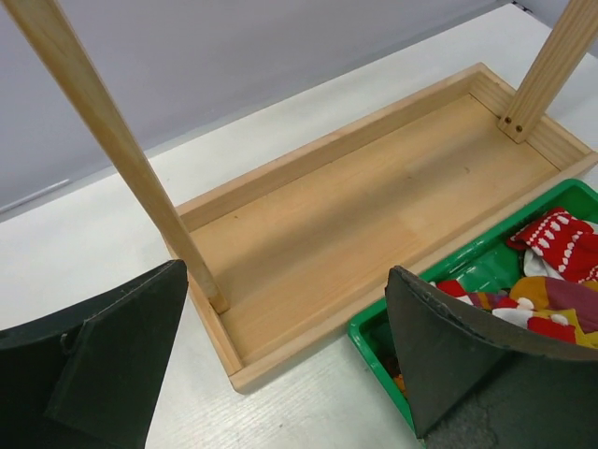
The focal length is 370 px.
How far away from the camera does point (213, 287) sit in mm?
387

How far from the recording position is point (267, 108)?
2.055 ft

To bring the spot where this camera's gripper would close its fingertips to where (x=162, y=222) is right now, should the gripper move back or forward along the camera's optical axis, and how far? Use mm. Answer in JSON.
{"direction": "forward", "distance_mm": 117}

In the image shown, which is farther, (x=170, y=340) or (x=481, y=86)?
(x=481, y=86)

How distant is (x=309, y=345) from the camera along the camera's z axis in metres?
0.392

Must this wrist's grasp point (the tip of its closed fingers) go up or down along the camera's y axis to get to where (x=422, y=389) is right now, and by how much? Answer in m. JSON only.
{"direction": "down", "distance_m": 0.029}

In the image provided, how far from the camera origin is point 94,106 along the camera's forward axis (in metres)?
0.175

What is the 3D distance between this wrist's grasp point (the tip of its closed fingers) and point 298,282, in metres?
0.328

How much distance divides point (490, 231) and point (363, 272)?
161 mm

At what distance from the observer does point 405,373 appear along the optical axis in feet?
0.403

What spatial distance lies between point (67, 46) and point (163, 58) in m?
0.398

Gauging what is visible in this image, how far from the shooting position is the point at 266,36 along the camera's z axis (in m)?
0.559

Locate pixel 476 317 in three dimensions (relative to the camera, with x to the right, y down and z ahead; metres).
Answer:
(0.045, 0.022, 0.090)

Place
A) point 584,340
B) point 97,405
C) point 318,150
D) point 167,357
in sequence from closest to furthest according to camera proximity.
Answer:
point 97,405, point 167,357, point 584,340, point 318,150

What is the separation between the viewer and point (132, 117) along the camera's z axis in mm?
546

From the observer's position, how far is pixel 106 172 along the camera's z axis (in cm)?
56.9

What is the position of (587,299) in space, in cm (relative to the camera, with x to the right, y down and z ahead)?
(32.5, 7.9, 40.6)

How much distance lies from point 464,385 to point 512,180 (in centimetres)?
55.9

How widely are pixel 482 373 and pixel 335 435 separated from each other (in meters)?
0.375

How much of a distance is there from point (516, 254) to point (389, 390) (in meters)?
0.267

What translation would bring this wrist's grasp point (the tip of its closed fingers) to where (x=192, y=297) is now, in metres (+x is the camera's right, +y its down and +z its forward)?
(-0.113, 0.060, 0.263)

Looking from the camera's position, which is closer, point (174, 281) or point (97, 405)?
point (97, 405)

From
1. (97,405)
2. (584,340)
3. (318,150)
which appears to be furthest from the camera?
(318,150)

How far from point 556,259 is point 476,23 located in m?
0.536

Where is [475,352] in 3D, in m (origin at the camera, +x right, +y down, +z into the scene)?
(0.036, 0.025, 0.074)

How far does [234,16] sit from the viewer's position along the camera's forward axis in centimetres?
51.0

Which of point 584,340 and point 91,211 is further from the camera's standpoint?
point 91,211
